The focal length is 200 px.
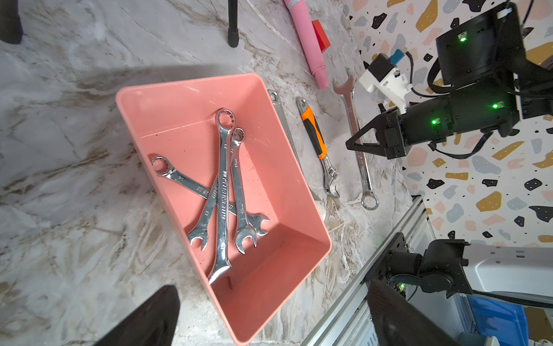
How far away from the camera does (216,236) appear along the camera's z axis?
0.816ft

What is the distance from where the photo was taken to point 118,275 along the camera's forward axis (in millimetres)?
193

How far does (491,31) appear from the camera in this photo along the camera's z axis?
0.222 m

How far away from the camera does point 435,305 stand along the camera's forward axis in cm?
57.2

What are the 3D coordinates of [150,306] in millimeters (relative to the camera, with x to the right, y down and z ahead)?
(-50, 49, 75)

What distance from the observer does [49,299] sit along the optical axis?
0.538 ft

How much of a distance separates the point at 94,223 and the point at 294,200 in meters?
0.220

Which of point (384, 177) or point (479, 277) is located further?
point (384, 177)

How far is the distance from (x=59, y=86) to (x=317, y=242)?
1.071 ft

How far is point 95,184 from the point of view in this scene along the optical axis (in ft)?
0.648

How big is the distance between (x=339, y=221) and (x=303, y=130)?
189 millimetres

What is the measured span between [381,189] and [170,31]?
0.545 meters

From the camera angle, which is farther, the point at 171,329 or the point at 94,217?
the point at 94,217

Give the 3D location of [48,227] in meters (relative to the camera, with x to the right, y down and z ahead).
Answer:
(-0.204, 0.046, 0.173)

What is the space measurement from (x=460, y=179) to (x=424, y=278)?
0.350 metres

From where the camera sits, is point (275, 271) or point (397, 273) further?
point (397, 273)

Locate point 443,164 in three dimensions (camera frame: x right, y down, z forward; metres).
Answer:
(0.497, -0.023, 0.594)

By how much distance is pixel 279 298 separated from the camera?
20.6 cm

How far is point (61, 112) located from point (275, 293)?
0.279 meters

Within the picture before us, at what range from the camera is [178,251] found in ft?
0.747

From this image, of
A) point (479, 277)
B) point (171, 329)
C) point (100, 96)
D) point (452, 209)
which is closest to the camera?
point (171, 329)

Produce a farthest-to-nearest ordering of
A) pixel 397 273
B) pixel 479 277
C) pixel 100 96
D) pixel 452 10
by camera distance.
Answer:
pixel 452 10
pixel 397 273
pixel 479 277
pixel 100 96

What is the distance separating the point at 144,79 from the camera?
244mm
